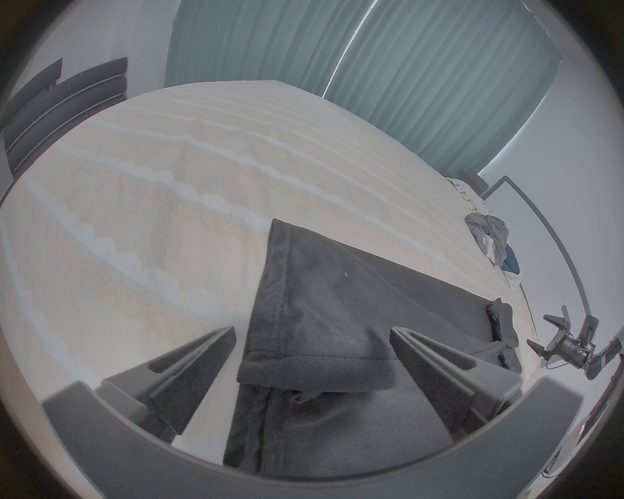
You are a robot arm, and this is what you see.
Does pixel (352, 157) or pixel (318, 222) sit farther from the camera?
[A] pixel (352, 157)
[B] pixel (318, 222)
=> A
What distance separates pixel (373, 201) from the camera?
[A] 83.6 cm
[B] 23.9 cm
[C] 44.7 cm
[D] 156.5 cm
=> B
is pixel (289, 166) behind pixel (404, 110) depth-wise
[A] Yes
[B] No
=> B
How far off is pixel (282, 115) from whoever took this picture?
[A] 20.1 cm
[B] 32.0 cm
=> B
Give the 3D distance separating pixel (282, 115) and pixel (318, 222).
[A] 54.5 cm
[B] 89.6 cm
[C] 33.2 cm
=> C
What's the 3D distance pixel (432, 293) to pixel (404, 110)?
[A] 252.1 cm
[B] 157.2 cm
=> B
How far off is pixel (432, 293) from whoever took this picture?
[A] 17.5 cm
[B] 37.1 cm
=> A
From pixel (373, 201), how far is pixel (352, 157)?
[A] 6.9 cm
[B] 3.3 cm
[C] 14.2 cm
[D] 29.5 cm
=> C
